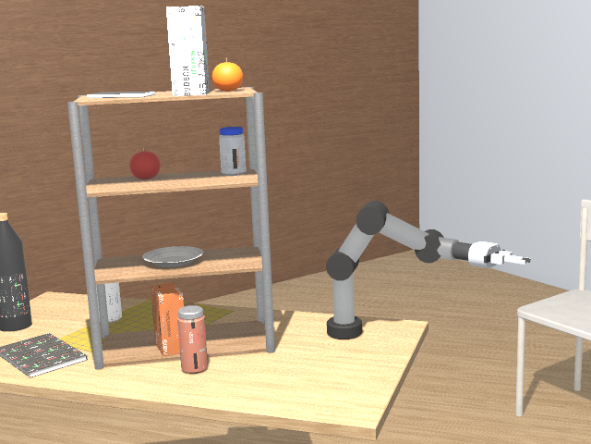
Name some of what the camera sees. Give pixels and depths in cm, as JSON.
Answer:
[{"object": "plate", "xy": [173, 255], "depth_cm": 201.0}, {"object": "jar", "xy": [232, 151], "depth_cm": 192.9}]

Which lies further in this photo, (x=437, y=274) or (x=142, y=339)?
(x=437, y=274)

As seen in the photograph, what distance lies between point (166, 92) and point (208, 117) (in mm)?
2843

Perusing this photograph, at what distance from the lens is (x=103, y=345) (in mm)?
2003

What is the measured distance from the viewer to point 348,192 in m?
5.429

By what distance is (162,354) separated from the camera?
1931mm

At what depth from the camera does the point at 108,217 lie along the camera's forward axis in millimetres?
4484

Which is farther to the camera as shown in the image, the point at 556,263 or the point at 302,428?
the point at 556,263

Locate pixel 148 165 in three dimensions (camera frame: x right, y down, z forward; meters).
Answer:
(-0.347, -0.134, 1.904)

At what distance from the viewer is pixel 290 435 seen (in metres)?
3.250

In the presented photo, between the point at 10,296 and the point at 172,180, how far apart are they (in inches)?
23.05

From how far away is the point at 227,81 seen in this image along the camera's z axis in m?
1.849

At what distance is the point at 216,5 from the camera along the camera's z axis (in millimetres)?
4638

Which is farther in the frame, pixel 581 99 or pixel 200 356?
pixel 581 99

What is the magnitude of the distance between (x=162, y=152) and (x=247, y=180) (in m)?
2.817

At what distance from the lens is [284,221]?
5.170m

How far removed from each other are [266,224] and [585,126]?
3243mm

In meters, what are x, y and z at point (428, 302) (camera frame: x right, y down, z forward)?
(0.778, 0.469, 4.743)
